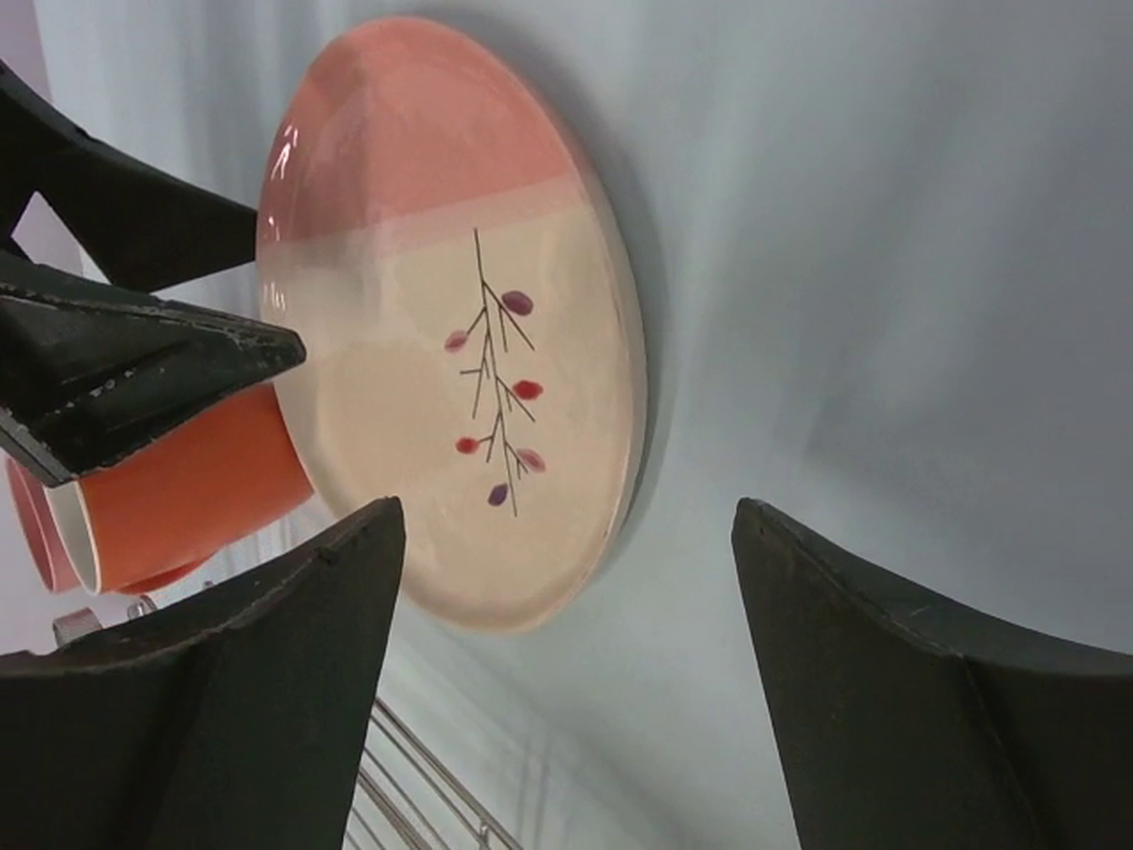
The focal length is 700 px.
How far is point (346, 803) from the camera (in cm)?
11.0
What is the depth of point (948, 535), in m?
0.141
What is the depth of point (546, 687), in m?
0.250
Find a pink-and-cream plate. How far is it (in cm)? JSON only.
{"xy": [443, 252], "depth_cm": 22.6}
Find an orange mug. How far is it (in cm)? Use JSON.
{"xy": [144, 521], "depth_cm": 27.2}
